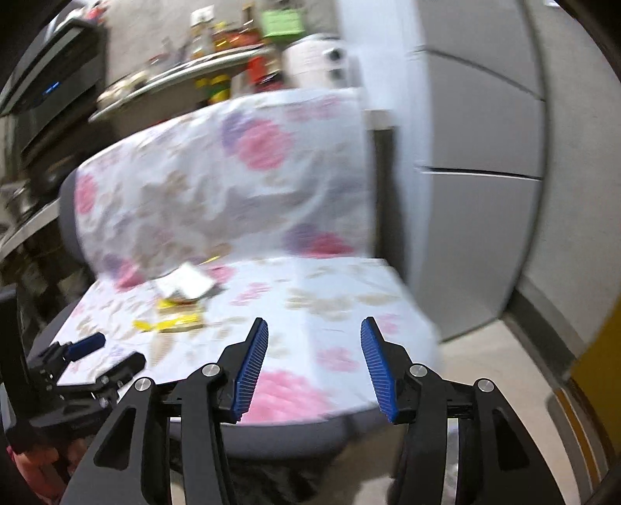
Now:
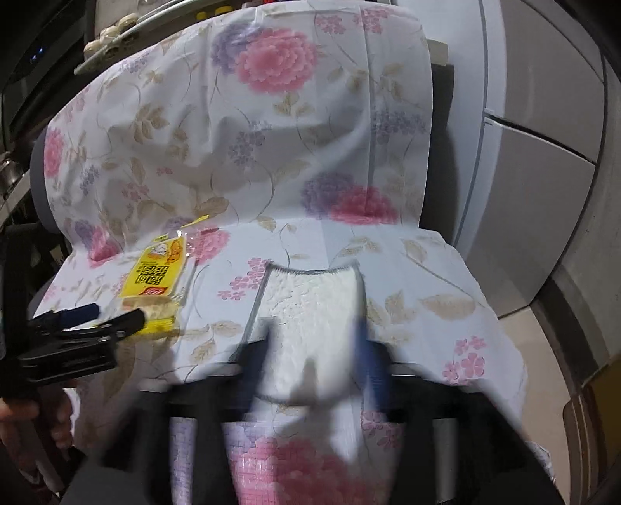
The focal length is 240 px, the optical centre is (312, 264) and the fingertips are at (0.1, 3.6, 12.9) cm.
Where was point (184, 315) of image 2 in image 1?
[208, 315]
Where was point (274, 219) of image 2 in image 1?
[265, 258]
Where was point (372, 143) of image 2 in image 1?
[330, 201]
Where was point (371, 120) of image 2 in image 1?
[328, 186]
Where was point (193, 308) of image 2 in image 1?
[214, 311]
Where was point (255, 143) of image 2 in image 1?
[251, 205]
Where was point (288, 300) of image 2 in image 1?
[275, 305]
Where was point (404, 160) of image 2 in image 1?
[353, 211]
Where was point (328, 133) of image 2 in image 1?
[299, 197]
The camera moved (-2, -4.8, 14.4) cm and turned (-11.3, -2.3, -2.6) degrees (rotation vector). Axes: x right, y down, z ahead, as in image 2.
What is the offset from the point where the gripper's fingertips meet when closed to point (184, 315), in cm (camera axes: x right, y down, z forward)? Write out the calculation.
In image 1: (208, 315)
Lens distortion: noticeable, but triangulation still works here
Corrected for the turn = (208, 315) rotated by (11.3, 2.3, 2.6) degrees = (220, 262)
Parallax in y = 262 − 315 = -53 px
Pixels from centre = 262 − 264 = -2 px
Depth = (focal length × move down − pixels from centre × move ahead) ÷ parallax = (240 × (-4.8) − (-2) × 14.4) ÷ (-53) = (-1152 − (-28.8)) ÷ (-53) = -1123.2 ÷ (-53) = 21.2 cm
Right of the camera ≈ -12.9 cm
Down from the camera ≈ 5.1 cm
Offset = (right, down, depth) − fingertips = (-12.9, 5.1, 21.2) − (0.1, 3.6, 12.9) = (-13.0, 1.5, 8.3) cm
Between the fingers? no
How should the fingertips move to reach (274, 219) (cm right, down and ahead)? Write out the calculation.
In image 1: (265, 258)
Lens distortion: too large to triangulate
Depth by eye ≈ 35.5 cm
Right of the camera ≈ -5.7 cm
Down from the camera ≈ -6.8 cm
Offset = (right, down, depth) − fingertips = (-5.7, -6.8, 35.5) − (0.1, 3.6, 12.9) = (-5.8, -10.4, 22.6) cm
Between the fingers? no
